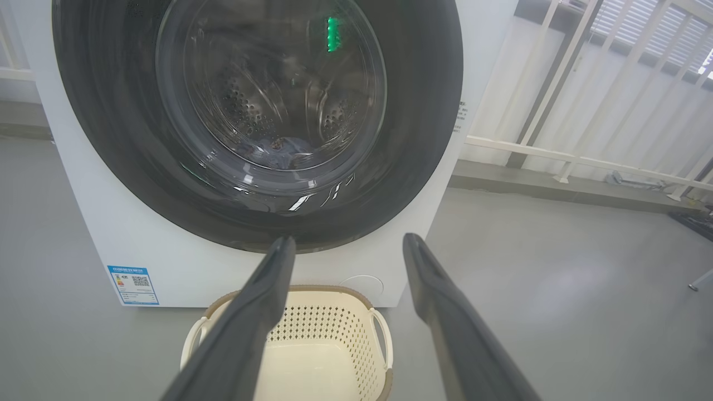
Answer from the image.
From where the picture was taken, the cream basket at (317, 292) is about 48.7 cm away.
The camera sees the white washing machine at (122, 230) at a depth of 40.3 cm.
Out of the white railing at (569, 156) and the washing machine door at (112, 128), the one further from the camera is the white railing.
By my estimate, the point at (291, 181) is 42.4 cm from the camera.
